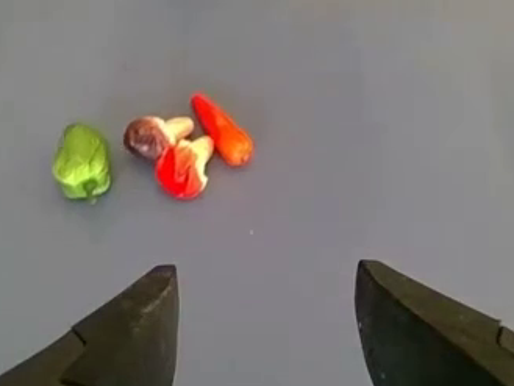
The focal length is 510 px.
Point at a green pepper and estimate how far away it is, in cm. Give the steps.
Position in the image: (80, 166)
Edges: (82, 124), (82, 197)
Apparent size = 197 - 124 = 73 px
Actual size ≈ 3.7 cm
Distance = focal length * actual size / apparent size = 510 * 3.7 / 73 = 25.8 cm
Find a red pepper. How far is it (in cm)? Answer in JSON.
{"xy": [233, 141], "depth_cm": 25.3}
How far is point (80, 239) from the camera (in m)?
0.242
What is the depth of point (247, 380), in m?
0.202
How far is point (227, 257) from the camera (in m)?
0.233
